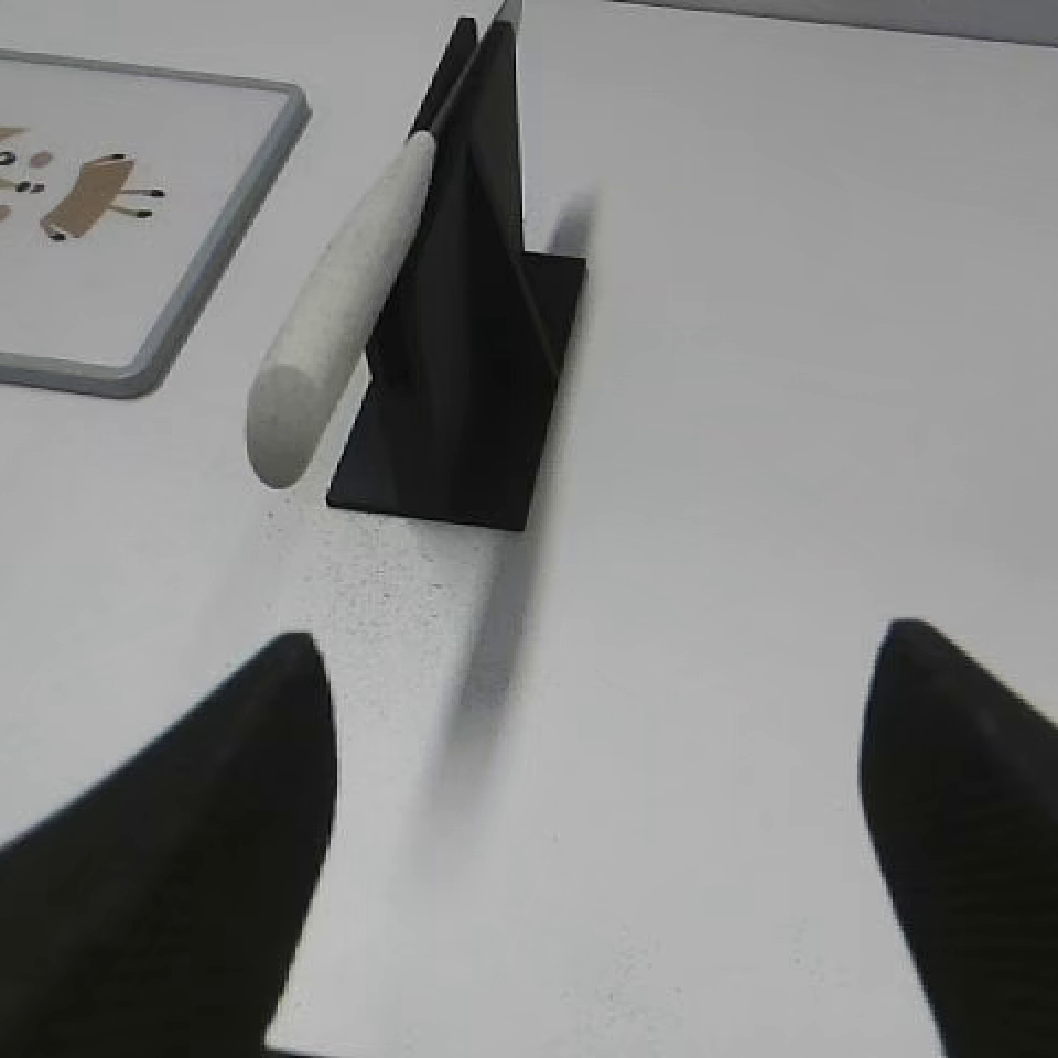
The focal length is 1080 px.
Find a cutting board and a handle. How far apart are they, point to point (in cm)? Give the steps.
Cutting board: pixel (106, 188), depth ≈ 51.8 cm
Handle: pixel (316, 351), depth ≈ 26.4 cm
Gap across the image ≈ 20.1 cm
Depth gap = 51.8 - 26.4 = 25.4 cm
Total distance = √(gap across the image² + depth gap²) = √(20.1² + 25.4²) = 32.4 cm
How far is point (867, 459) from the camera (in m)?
0.43
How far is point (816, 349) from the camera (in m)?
0.47
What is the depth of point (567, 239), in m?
0.51
